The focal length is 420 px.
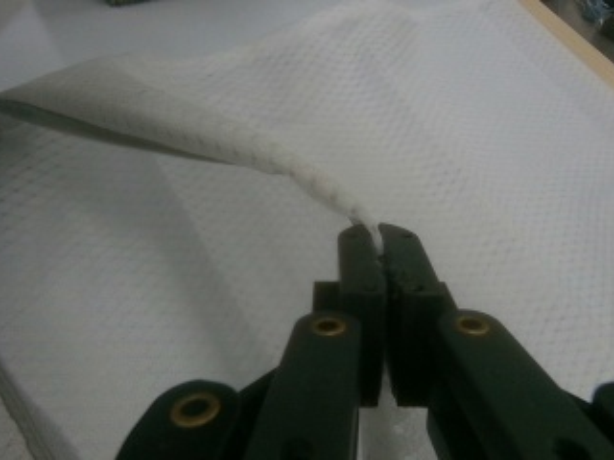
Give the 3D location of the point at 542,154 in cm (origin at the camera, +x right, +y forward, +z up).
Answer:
(16.0, 27.3, 5.2)

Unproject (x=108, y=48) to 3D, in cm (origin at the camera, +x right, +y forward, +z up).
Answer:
(-11.7, 25.5, 10.8)

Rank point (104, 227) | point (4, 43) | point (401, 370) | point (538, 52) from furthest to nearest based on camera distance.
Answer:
1. point (538, 52)
2. point (4, 43)
3. point (104, 227)
4. point (401, 370)

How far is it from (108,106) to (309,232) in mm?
103

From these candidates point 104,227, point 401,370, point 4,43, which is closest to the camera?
point 401,370

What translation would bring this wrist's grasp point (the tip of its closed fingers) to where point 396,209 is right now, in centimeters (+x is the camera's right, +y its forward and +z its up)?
(3.4, 11.9, 1.8)

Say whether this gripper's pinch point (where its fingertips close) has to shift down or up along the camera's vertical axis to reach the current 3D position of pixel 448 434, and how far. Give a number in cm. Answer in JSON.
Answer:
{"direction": "down", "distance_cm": 2.7}

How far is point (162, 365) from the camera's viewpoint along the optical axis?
17.5 centimetres

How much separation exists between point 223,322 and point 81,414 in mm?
61

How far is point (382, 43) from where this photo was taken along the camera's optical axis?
0.285 metres

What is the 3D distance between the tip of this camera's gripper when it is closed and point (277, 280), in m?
0.092

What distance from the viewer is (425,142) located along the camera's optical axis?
258 mm

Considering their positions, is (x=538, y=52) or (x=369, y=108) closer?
(x=369, y=108)

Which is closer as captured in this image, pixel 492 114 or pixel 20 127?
pixel 20 127

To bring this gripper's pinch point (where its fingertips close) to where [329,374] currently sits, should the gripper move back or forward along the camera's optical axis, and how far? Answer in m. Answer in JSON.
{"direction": "back", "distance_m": 0.052}

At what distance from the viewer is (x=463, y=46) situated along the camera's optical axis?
1.028 ft

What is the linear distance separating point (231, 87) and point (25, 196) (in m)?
0.121

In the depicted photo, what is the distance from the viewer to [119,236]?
19.7cm

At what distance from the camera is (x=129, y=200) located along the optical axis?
0.206 metres

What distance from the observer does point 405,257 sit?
91 mm

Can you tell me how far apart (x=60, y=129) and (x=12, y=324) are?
92mm

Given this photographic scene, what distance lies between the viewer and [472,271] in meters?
0.220

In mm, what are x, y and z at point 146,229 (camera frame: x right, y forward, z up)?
(-75, 201, 0)

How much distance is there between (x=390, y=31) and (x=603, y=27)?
7.137 ft

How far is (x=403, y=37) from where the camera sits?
0.965 feet

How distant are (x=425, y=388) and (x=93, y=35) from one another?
0.908ft

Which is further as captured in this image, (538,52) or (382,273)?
(538,52)
